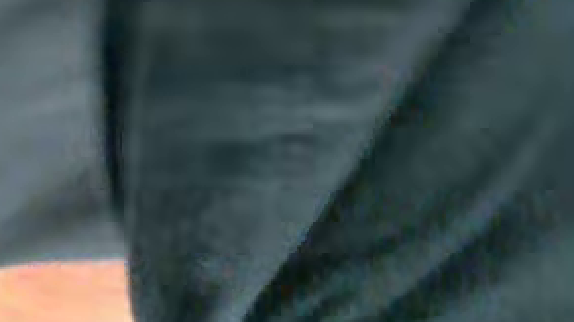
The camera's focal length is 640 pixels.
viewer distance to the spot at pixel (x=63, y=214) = 19.4 cm
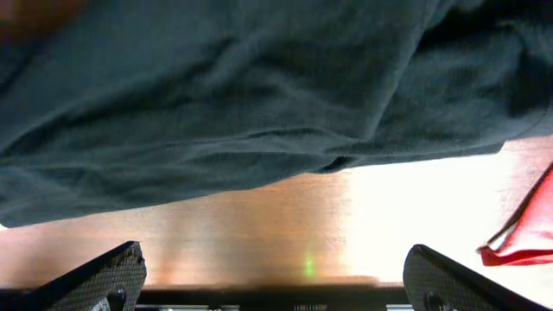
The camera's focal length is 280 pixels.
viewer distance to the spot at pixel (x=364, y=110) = 17.6 cm
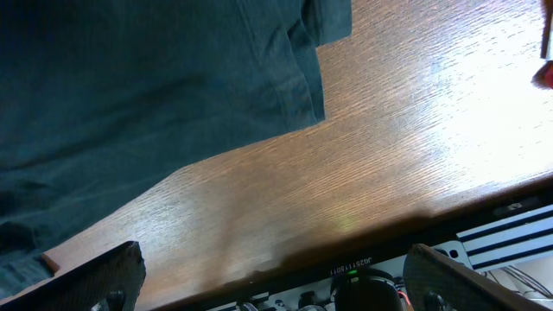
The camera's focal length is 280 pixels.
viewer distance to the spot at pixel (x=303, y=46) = 20.3 cm
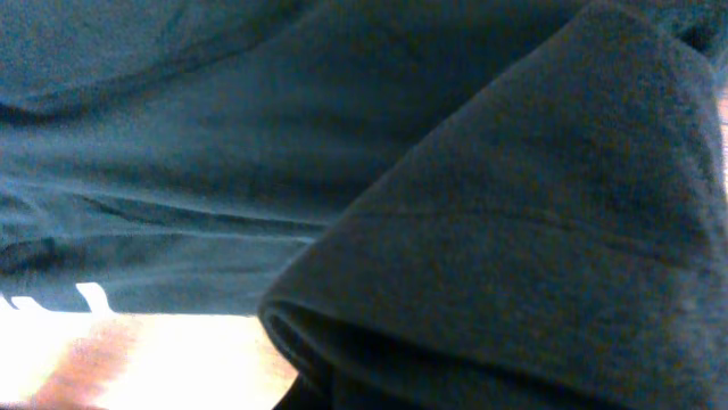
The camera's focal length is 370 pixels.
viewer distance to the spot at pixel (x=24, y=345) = 28.0 cm
